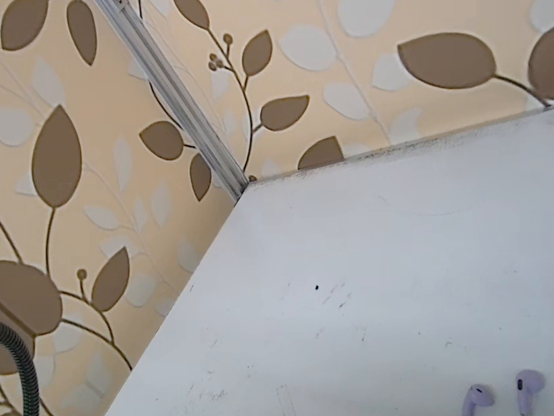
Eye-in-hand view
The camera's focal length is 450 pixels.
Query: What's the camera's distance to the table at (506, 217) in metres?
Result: 0.512 m.
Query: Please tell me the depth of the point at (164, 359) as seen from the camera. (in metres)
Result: 0.627 m.
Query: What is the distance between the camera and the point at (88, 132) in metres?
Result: 0.725 m.
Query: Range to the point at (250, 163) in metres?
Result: 0.919 m.
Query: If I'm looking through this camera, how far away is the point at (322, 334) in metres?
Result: 0.515 m.
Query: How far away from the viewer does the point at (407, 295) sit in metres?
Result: 0.500 m.
